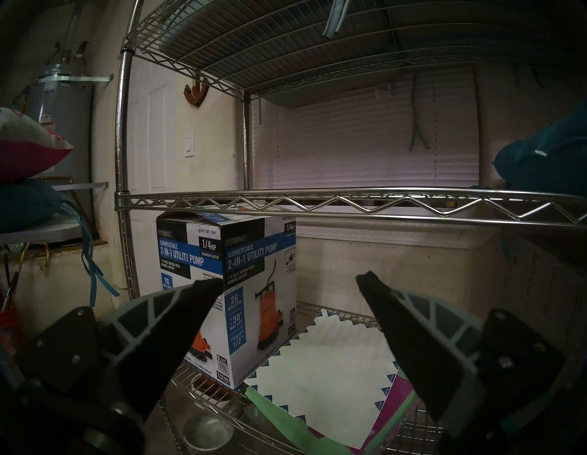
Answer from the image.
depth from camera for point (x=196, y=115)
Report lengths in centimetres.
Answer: about 101.5 centimetres
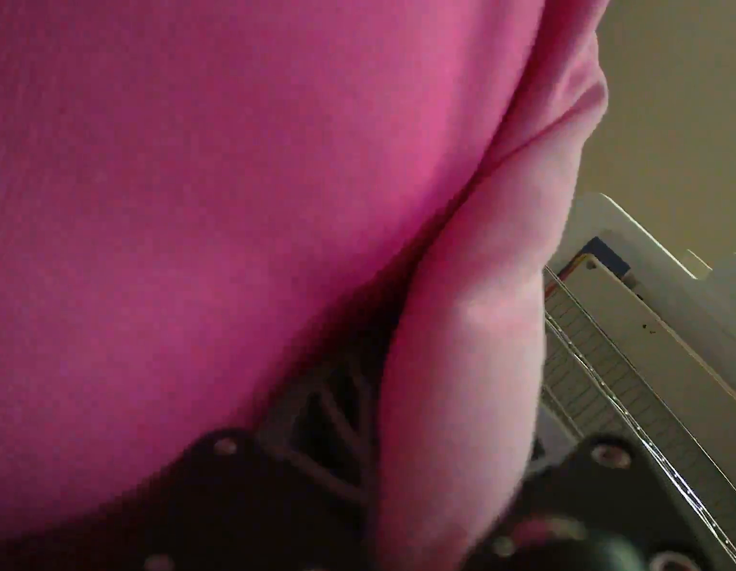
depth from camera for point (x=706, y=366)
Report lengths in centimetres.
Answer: about 62.5 centimetres
